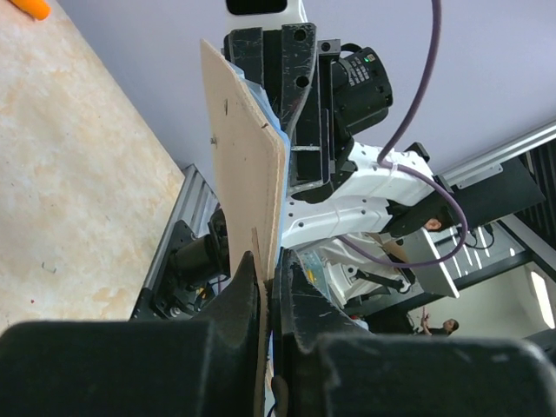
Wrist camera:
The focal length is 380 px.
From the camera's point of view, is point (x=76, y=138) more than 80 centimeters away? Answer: no
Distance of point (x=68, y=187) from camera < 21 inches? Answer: yes
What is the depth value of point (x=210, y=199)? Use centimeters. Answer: 80.3 centimeters
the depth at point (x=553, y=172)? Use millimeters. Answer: 3653 millimeters
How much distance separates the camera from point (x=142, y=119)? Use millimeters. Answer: 686 millimeters
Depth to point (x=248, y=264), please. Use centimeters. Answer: 12.5 centimeters
